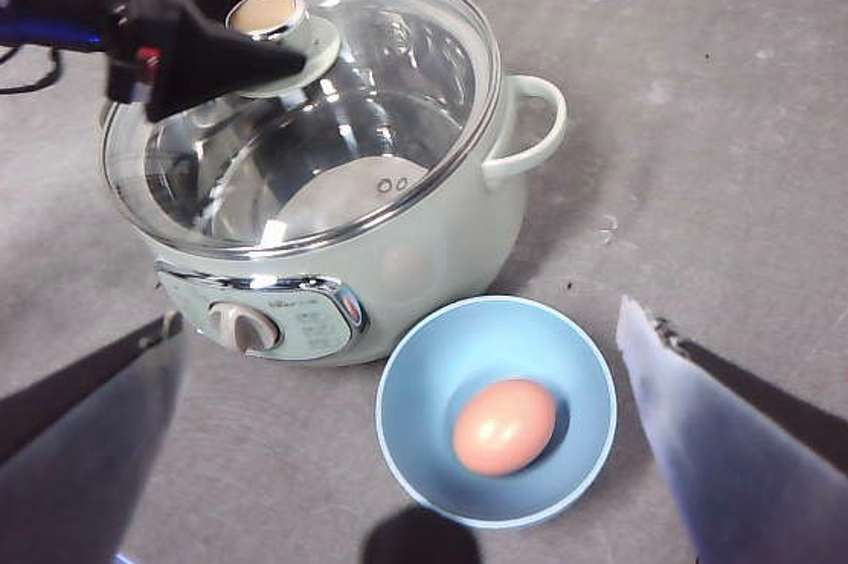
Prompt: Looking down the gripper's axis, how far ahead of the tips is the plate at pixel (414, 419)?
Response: around 193 mm

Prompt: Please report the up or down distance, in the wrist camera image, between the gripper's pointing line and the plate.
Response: down by 178 mm

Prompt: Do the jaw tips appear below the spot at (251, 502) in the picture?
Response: no

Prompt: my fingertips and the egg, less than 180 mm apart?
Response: no

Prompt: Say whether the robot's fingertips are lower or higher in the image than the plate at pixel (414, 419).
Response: higher

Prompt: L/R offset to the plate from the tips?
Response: right by 3 mm

